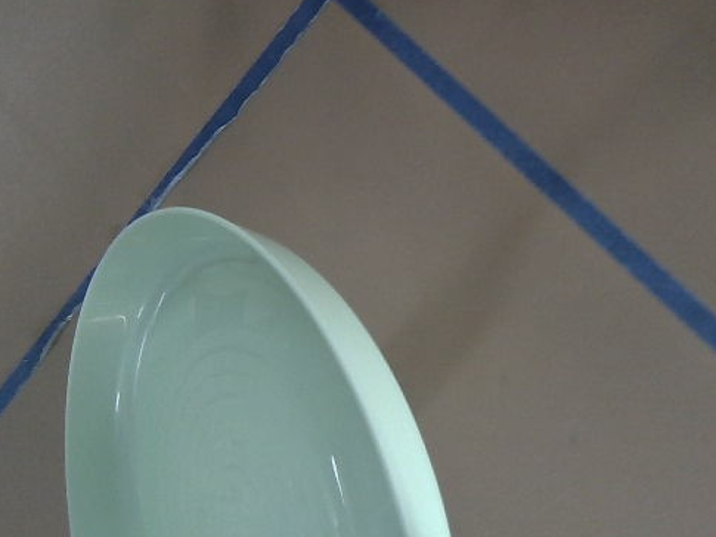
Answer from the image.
[request] The spot at (177, 214) — depth?
1: 21.3 cm
2: 14.8 cm
[reply] 1
[request] which is deeper the spot at (197, 185) or the spot at (641, 497)
1: the spot at (641, 497)
2: the spot at (197, 185)
[reply] 2
[request] From where this photo was taken, how far away is the spot at (28, 402)?
1: 71.8 cm
2: 19.9 cm
3: 10.5 cm
4: 37.8 cm
[reply] 4
[request] what is distance between the spot at (210, 424) and the spot at (544, 61)
1: 9.2 cm
2: 18.2 cm
3: 4.7 cm
4: 35.8 cm
[reply] 2
